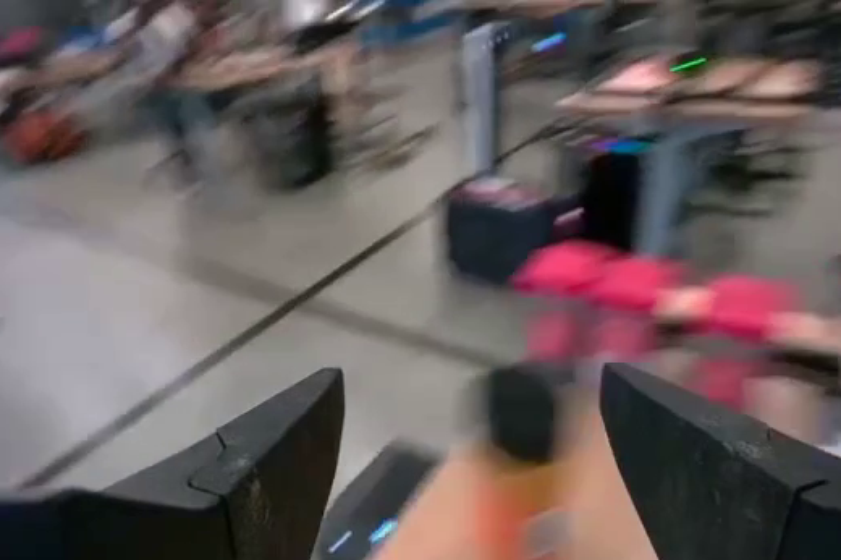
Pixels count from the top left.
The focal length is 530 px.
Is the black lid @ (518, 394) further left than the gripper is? Nope.
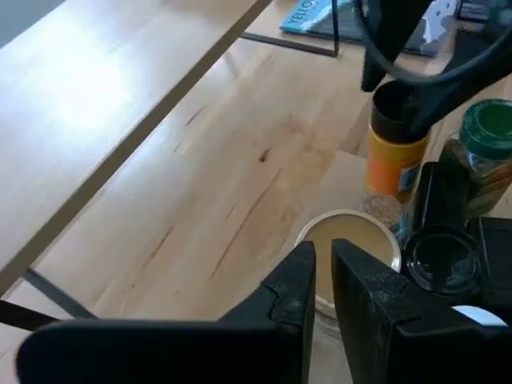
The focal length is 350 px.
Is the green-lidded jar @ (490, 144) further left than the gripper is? Nope.
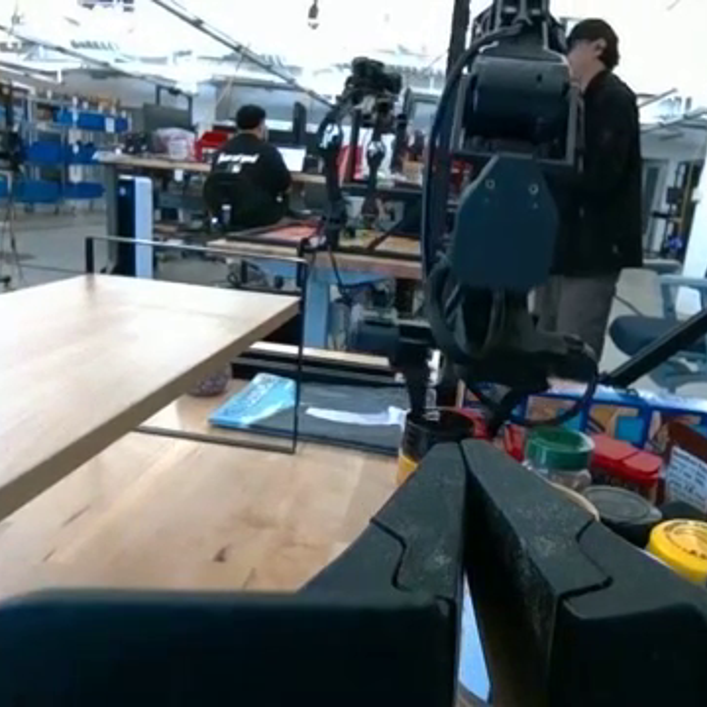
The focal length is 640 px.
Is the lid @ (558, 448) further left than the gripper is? Nope.
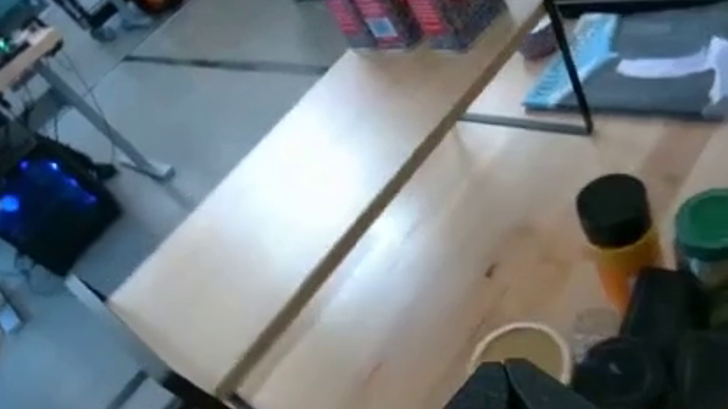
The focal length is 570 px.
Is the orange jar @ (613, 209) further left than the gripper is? Nope.
